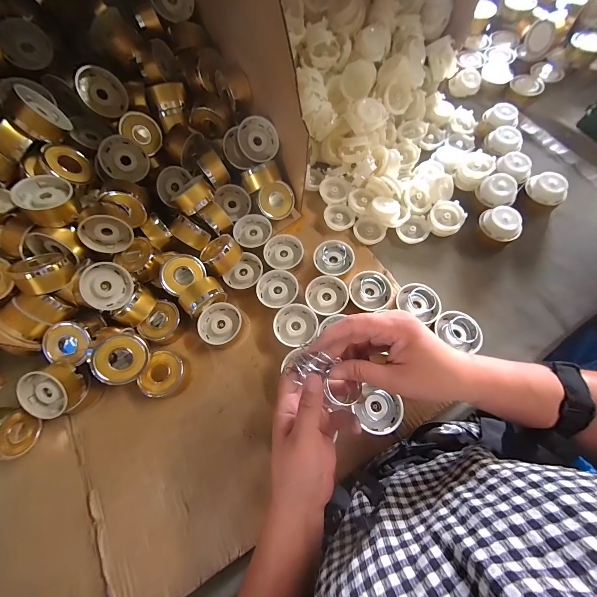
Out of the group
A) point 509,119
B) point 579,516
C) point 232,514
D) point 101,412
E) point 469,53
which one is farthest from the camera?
point 469,53

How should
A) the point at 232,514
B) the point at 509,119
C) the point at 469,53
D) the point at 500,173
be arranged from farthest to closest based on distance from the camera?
the point at 469,53, the point at 509,119, the point at 500,173, the point at 232,514

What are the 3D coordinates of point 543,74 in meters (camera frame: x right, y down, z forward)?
(0.514, -0.471, 0.589)

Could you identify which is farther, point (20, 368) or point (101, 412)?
point (20, 368)

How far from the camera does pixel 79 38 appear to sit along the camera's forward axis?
459 millimetres

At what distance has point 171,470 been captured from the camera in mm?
390

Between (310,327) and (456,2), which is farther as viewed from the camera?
(456,2)

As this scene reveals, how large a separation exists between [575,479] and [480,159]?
514 mm

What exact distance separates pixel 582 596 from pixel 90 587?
0.501 meters

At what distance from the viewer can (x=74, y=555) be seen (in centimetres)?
36.9

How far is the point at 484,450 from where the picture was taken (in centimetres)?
27.0

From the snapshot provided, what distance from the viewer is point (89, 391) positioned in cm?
43.2

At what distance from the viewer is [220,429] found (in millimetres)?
402

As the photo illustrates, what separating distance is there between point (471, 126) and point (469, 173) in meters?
0.149

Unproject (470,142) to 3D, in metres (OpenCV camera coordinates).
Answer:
(0.350, -0.318, 0.570)

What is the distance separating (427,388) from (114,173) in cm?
51.7

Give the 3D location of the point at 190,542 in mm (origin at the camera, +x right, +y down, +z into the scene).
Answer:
(-137, 308, 354)

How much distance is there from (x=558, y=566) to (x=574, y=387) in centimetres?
16.2

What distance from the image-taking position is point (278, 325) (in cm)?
44.2

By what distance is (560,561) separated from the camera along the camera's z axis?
15.3 centimetres

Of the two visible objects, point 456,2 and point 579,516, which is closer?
point 579,516

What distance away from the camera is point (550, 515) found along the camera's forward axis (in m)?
0.175

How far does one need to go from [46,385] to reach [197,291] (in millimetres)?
234
